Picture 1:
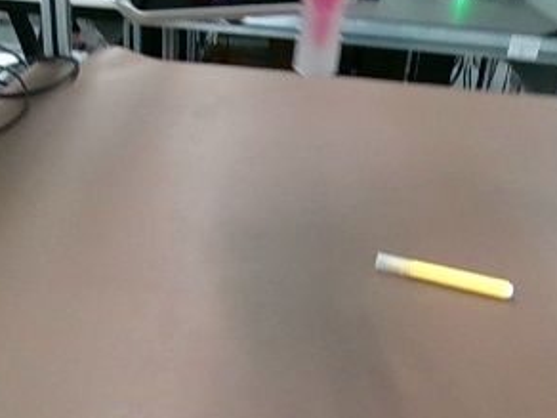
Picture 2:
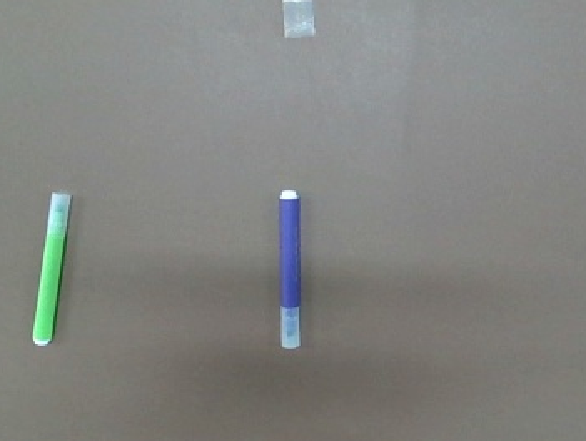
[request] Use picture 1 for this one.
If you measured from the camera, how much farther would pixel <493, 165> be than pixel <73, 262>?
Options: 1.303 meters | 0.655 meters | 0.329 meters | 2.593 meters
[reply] 0.329 meters
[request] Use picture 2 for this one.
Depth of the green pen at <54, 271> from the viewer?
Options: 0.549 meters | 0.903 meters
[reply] 0.549 meters
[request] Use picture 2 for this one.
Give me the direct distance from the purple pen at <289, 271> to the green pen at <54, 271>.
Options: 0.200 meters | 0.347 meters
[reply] 0.200 meters
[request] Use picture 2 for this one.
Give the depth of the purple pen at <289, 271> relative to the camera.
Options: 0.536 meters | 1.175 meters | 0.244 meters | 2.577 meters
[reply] 0.536 meters
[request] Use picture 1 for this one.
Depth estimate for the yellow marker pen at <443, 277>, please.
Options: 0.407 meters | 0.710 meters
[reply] 0.710 meters
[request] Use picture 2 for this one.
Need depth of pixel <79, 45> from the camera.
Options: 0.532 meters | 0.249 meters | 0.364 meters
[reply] 0.532 meters
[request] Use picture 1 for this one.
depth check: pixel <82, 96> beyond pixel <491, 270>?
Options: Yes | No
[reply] Yes
